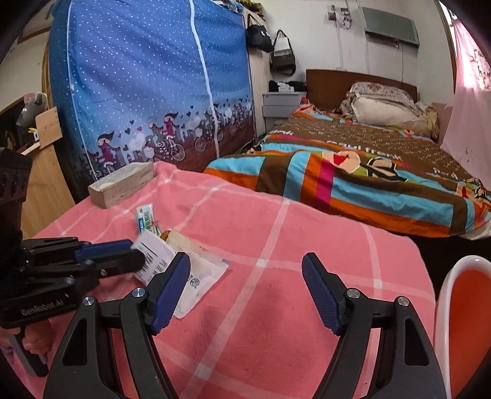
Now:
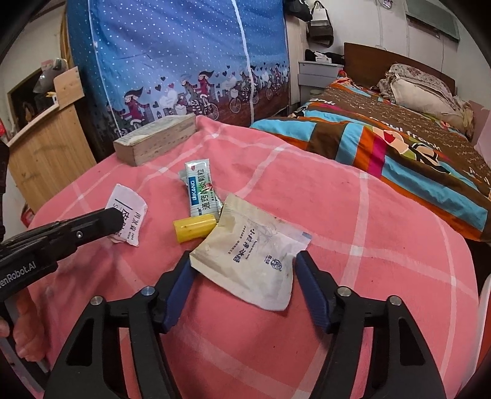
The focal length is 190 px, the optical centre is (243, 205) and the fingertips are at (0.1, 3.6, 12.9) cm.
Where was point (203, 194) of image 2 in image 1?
[148, 229]
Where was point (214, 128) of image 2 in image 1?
[168, 174]
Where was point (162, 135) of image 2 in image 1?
[125, 182]
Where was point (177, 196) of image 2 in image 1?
[133, 232]
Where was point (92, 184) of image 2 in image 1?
[72, 222]
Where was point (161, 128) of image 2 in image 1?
[125, 176]
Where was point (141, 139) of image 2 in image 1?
[108, 186]
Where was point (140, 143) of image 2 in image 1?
[108, 189]
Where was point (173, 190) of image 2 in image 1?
[131, 228]
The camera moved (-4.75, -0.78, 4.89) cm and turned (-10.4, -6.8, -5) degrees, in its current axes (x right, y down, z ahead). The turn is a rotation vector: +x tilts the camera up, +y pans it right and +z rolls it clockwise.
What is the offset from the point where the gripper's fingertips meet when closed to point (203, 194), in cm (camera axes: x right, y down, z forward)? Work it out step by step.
Same point in image 1: (148, 229)
Lens distortion: too large to triangulate
Depth by eye ≈ 15.0 cm
Right of the camera = (x - centre x) · depth / focal length = (203 - 243) · 15.0 / 190 = -3.2 cm
Down from the camera = (y - centre y) · depth / focal length = (194 - 205) · 15.0 / 190 = -0.9 cm
From the fingertips = (right, down, depth) - fingertips = (-3.2, -0.9, 15.0) - (0.1, 3.6, 12.9) = (-3.3, -4.5, 2.1) cm
Is that point where the fingertips would close? no
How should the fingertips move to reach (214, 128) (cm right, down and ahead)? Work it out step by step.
Same point in image 1: (168, 174)
Lens distortion: too large to triangulate
Depth by eye ≈ 27.3 cm
Right of the camera ≈ -4.4 cm
Down from the camera ≈ -11.7 cm
From the fingertips = (right, down, depth) - fingertips = (-4.4, -11.7, 27.3) - (0.1, 3.6, 12.9) = (-4.5, -15.3, 14.4) cm
Is that point where the fingertips would close? no
